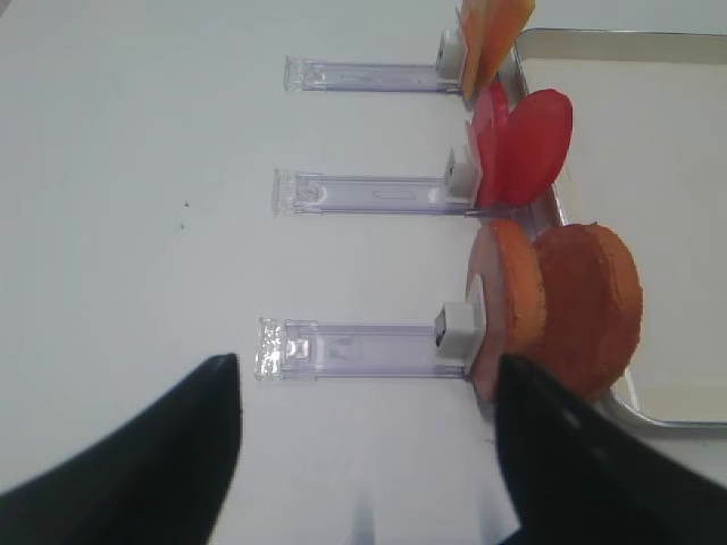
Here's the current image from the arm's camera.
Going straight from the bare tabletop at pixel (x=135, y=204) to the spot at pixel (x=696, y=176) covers 0.43m.
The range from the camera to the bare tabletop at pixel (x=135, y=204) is 0.40m.
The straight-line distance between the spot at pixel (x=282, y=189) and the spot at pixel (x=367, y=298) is 0.11m.
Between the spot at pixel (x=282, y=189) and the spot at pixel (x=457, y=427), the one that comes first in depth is the spot at pixel (x=457, y=427).
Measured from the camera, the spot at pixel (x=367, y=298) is 0.37m away.
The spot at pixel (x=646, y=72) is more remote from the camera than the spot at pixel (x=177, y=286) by 0.15m.
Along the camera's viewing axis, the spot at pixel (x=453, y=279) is 0.38m out.
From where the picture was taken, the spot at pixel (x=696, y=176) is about 0.44m away.
